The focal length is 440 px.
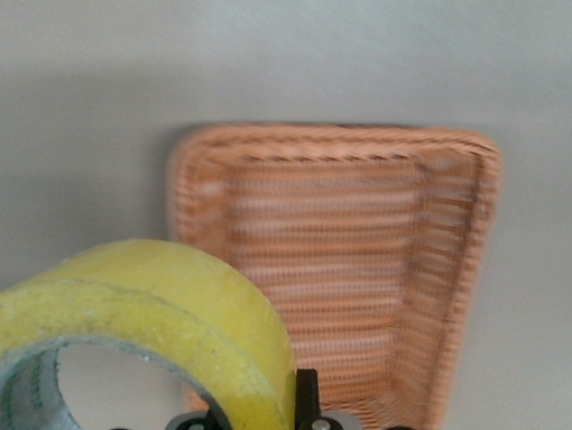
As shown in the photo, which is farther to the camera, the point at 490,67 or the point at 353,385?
the point at 353,385

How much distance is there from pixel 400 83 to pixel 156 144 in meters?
0.20

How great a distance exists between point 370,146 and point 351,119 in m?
0.04

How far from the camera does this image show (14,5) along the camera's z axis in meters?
0.29

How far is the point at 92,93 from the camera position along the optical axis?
321mm

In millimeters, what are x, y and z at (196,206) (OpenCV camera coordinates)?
(-63, -6, 309)

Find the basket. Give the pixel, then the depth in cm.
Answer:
(464, 255), 35.9 cm

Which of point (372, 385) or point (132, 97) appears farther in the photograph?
point (372, 385)

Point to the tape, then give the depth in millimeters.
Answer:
(151, 301), 109 millimeters

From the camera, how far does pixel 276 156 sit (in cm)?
34.8

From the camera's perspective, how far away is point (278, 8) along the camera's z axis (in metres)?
0.32

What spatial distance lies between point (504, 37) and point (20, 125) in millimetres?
380

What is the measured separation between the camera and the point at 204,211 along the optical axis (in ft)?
1.05

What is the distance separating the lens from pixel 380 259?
40.5cm

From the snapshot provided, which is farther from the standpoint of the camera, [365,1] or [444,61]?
[444,61]

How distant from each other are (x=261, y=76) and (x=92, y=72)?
12.1 cm

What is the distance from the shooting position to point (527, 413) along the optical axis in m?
0.52

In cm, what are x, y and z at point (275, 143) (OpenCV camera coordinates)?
(-0.7, -5.1, 31.5)

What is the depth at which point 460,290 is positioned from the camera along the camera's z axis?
369mm
